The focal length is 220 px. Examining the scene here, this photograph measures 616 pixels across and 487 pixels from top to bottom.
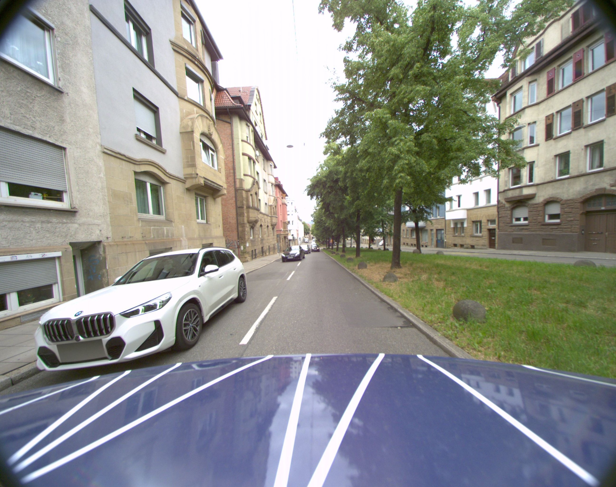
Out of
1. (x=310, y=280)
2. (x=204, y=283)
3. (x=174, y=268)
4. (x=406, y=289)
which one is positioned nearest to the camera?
(x=204, y=283)

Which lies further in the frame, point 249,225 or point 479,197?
point 479,197

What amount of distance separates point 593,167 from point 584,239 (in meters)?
4.84

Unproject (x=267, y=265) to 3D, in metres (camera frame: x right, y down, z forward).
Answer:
(-3.57, 1.72, 18.72)

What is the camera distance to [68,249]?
19.6ft

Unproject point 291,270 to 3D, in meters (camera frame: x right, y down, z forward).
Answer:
(-1.12, 1.56, 13.51)

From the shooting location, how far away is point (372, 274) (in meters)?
10.1

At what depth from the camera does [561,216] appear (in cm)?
1599

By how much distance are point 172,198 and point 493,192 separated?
91.5 ft

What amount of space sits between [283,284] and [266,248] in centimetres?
2034

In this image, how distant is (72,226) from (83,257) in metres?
1.25

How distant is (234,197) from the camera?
20562mm

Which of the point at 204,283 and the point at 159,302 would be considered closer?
the point at 159,302

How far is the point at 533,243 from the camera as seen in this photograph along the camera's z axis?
59.4 ft

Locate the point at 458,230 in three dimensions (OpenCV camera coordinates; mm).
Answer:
(19456, -2076, 28204)

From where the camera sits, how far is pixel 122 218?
24.8ft

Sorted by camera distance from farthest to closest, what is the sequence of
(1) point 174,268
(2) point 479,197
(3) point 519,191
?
(2) point 479,197 → (3) point 519,191 → (1) point 174,268

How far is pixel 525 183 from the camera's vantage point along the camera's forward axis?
18.2 m

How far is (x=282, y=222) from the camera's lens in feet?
152

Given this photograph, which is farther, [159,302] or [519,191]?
[519,191]

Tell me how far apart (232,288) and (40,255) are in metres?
4.58

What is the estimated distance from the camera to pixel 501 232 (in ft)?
69.5

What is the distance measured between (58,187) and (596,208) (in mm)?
26963
